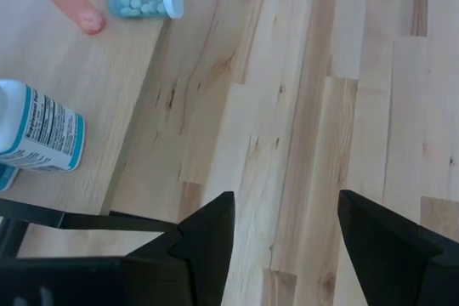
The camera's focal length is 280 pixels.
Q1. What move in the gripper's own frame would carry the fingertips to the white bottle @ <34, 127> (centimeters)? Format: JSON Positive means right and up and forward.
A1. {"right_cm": -15.8, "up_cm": 1.2, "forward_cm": 7.5}

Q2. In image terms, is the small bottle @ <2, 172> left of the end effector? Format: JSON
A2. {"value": true}

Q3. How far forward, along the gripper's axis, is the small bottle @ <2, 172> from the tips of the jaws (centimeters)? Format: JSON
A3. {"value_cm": 9.4}

